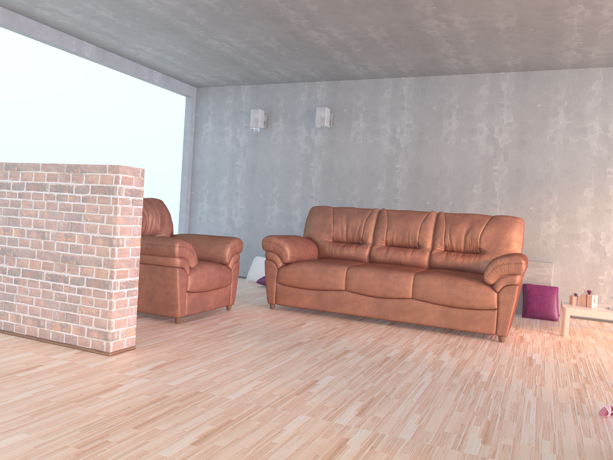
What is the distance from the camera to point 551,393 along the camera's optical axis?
9.09 feet

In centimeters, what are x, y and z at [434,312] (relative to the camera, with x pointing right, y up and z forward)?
(99, -64, 411)

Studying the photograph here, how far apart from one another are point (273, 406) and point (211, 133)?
5246mm

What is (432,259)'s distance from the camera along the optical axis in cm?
470

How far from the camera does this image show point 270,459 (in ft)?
5.98

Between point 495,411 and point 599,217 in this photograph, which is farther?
point 599,217

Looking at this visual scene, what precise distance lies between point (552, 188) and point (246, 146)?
362cm

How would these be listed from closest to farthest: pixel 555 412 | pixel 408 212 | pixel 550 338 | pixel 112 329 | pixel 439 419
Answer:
pixel 439 419, pixel 555 412, pixel 112 329, pixel 550 338, pixel 408 212

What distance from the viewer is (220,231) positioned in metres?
6.96

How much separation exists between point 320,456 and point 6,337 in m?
2.29

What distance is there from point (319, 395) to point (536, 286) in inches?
137

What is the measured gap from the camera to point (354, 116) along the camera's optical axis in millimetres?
6214

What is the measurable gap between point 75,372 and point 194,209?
15.1 feet

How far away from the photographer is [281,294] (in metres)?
4.64

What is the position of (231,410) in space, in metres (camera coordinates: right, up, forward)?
(-0.32, -0.76, 2.25)

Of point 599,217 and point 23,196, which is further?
point 599,217

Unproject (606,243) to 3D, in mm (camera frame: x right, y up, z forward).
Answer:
(2916, -131, 5157)

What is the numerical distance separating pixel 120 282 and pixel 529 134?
4.34 metres

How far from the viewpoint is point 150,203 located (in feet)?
15.0

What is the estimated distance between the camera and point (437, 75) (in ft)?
19.0

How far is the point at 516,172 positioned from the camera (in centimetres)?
549

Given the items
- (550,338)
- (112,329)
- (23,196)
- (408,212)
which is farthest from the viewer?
(408,212)

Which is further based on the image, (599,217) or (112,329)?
(599,217)
